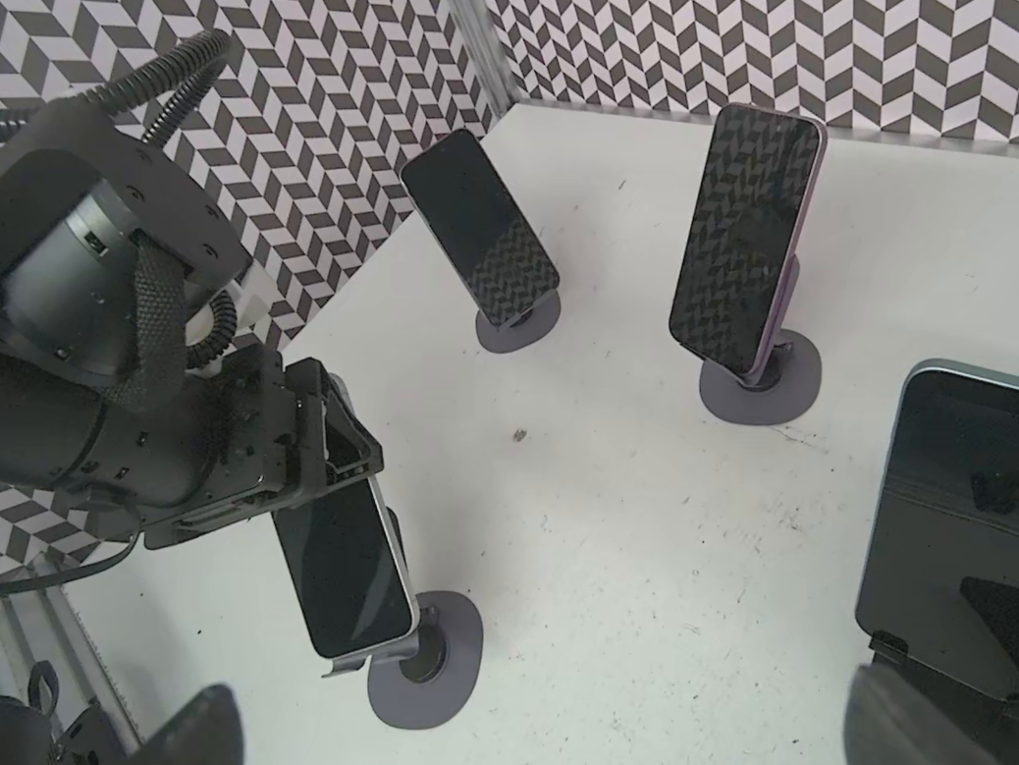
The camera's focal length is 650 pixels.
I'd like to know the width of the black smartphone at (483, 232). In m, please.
About 0.071 m.
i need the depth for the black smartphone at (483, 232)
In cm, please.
About 54.0 cm.
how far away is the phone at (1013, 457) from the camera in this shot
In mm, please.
About 238 mm.
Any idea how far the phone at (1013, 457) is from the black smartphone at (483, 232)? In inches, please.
About 15.2 in.
